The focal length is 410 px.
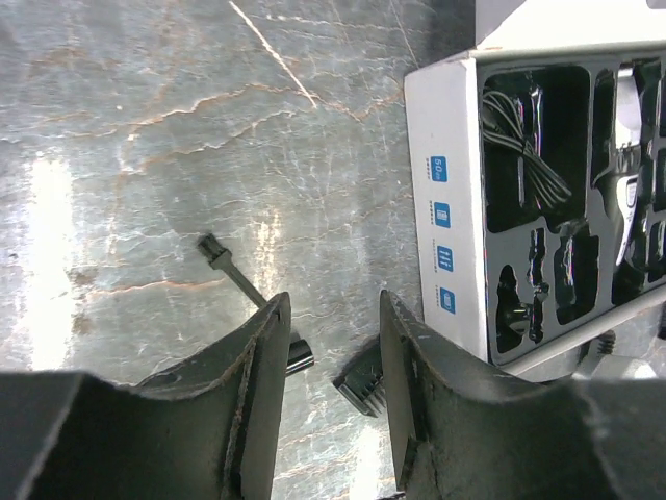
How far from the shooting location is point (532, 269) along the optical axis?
0.906 ft

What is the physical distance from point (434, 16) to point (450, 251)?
0.507ft

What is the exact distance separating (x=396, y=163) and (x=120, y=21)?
172 mm

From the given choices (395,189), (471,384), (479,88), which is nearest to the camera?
(471,384)

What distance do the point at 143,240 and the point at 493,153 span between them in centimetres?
22.3

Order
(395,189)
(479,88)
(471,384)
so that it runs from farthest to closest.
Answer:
1. (395,189)
2. (479,88)
3. (471,384)

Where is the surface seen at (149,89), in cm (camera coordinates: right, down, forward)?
(-9.5, -8.1, 20.2)

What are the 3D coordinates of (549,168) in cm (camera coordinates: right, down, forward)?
(15.1, -5.9, 28.9)

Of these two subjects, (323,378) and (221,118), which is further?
(323,378)

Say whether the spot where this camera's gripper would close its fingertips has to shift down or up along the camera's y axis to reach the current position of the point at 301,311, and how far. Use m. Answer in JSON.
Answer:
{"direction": "down", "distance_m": 0.021}

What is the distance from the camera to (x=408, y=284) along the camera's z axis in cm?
29.7

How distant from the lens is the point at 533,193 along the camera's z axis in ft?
0.915

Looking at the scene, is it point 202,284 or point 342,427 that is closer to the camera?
point 202,284

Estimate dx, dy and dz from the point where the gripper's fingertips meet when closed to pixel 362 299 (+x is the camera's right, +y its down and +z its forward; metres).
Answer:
(0.018, 0.015, 0.133)

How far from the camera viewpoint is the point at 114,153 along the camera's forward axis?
201 millimetres

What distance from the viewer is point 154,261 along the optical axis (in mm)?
219

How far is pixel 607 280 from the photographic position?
0.319 metres

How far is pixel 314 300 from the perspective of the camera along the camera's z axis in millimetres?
266

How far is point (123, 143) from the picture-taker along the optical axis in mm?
202

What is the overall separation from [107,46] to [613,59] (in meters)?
0.309

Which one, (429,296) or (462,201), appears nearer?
(462,201)

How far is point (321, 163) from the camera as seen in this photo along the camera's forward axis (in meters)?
0.250

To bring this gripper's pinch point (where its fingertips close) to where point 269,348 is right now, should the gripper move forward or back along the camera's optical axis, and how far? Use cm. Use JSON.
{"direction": "back", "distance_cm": 4.8}

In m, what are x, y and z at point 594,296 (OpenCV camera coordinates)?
(0.199, 0.035, 0.315)

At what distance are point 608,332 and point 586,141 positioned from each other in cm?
23.7

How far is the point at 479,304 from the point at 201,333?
166 mm

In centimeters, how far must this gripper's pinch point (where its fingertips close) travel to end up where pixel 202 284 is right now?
11.3
